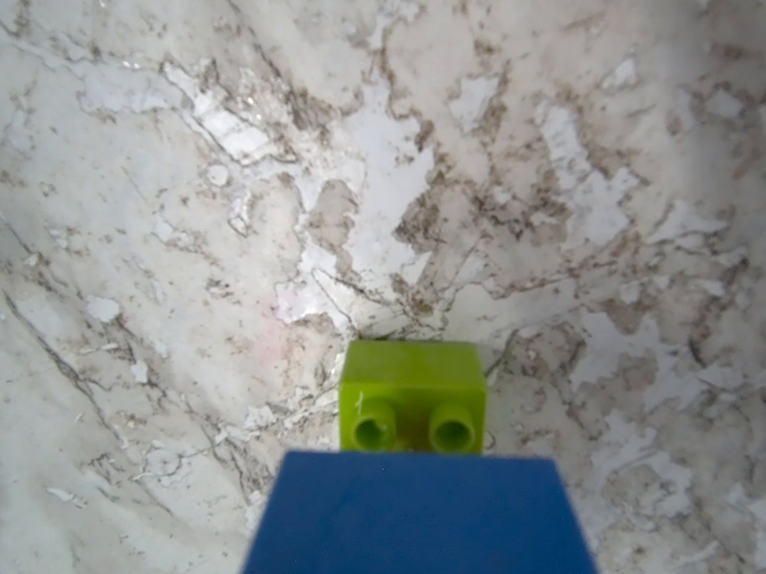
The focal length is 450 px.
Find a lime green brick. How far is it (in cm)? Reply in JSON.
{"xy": [414, 387], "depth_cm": 9.5}
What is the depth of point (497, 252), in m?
0.104
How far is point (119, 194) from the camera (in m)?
0.108
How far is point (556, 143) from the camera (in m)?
0.095
